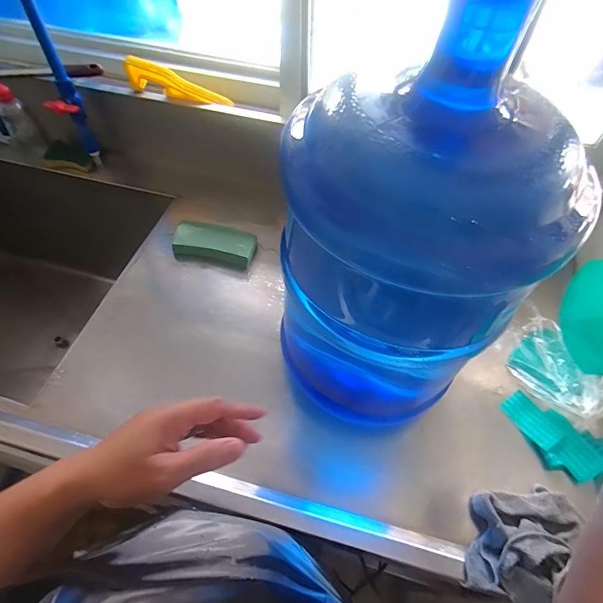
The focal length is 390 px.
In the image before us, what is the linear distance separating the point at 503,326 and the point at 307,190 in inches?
9.30

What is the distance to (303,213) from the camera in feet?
1.01

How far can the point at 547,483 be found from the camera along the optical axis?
0.50 meters

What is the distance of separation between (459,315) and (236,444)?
0.774 feet

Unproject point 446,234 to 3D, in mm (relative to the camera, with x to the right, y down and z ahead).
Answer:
(112, -52, 300)

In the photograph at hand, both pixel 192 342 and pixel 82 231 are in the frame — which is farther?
pixel 82 231

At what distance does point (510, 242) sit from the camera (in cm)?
28.2

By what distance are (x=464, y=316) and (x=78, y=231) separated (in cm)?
128.8

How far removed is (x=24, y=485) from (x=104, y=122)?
2.435 feet

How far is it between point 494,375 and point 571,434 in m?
0.12

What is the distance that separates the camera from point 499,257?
285 millimetres

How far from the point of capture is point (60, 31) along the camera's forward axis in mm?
681

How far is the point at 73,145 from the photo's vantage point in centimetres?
91.8

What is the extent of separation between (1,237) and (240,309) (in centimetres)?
87.2

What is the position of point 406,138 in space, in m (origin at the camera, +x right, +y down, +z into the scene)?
(0.077, -0.119, 0.284)

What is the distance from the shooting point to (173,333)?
0.62m

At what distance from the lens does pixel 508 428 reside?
0.55m

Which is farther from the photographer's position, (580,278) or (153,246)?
(153,246)

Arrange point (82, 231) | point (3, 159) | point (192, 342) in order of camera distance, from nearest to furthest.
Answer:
1. point (192, 342)
2. point (3, 159)
3. point (82, 231)

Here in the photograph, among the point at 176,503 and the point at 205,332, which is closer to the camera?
the point at 176,503

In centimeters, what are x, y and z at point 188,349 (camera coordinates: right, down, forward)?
(-18.2, 7.7, 62.1)

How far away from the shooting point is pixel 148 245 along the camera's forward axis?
71.6 centimetres

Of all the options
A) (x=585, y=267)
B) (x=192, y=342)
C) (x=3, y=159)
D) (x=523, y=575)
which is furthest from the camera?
(x=3, y=159)
